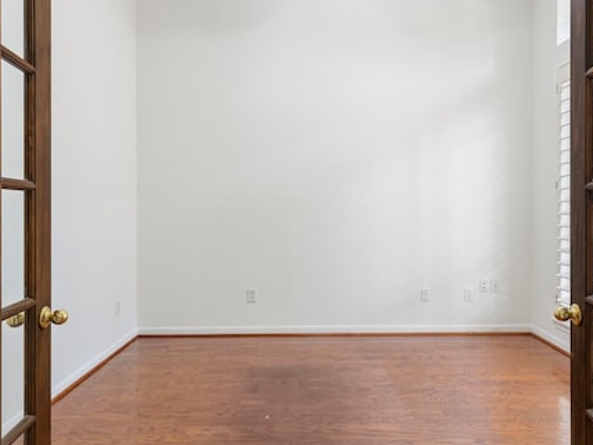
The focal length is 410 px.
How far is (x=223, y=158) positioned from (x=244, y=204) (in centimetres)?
43

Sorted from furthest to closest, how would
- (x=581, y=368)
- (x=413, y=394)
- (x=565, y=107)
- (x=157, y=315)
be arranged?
(x=157, y=315), (x=565, y=107), (x=413, y=394), (x=581, y=368)

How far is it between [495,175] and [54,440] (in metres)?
3.56

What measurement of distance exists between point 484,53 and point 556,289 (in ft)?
6.78

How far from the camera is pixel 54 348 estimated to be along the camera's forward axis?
2.41 metres

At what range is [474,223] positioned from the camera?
11.5 feet

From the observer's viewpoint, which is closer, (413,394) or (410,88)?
(413,394)

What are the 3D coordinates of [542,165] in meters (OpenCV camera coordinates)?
(2.06, -0.47, 3.31)

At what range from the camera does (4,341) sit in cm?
101

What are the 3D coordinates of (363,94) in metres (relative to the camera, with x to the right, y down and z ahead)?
(0.59, -1.10, 3.50)

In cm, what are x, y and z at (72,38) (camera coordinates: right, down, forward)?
(-137, -113, 256)

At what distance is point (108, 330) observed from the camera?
3084 mm

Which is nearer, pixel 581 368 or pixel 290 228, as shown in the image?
pixel 581 368

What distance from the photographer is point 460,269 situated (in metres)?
3.50

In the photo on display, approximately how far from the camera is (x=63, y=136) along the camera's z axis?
247cm

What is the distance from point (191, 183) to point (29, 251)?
2.48 metres

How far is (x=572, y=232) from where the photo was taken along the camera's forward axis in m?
1.19

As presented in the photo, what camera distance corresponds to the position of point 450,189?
3.50 metres

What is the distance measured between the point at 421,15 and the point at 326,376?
304 centimetres

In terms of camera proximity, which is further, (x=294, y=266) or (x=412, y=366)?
(x=294, y=266)

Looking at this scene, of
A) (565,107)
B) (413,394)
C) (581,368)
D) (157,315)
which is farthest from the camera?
(157,315)

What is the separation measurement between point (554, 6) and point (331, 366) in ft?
10.7

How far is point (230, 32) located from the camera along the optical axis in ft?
11.5
